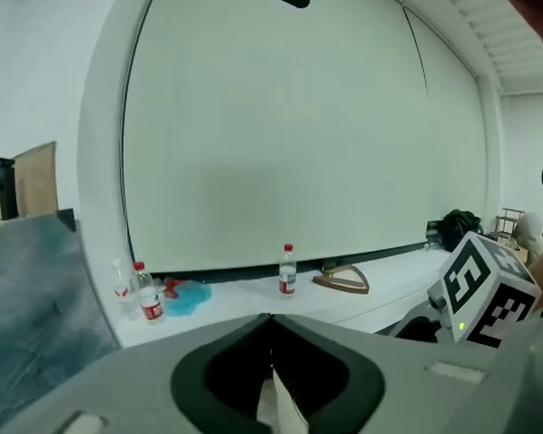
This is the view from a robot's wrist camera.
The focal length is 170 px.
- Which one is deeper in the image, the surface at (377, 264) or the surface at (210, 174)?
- the surface at (377, 264)
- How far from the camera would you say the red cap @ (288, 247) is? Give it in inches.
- approximately 25.2 inches
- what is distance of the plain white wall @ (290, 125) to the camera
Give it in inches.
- approximately 27.6 inches
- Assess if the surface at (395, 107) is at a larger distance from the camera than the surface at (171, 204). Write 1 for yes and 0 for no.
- 1
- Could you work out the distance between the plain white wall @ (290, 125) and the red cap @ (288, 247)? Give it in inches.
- approximately 20.0 inches
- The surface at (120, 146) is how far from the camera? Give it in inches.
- approximately 20.6 inches
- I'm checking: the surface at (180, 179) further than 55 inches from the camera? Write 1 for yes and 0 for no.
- 0
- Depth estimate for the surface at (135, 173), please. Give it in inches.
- approximately 21.8 inches
